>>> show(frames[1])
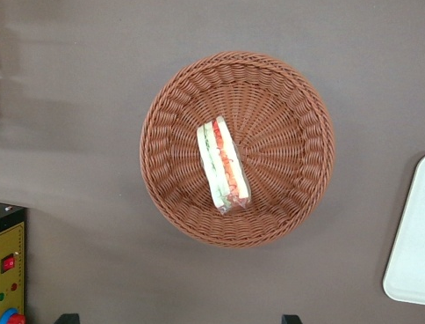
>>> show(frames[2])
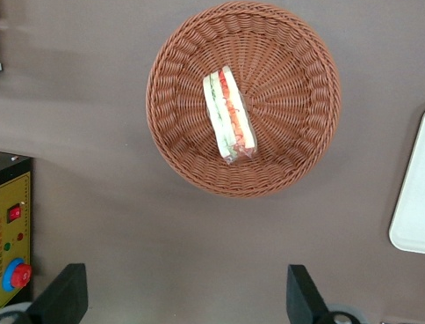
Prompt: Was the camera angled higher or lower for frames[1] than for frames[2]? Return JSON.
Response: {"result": "higher"}

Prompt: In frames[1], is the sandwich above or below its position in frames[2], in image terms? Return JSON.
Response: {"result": "below"}

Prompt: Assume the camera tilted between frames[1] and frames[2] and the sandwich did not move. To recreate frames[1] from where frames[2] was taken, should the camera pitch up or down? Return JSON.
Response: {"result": "up"}

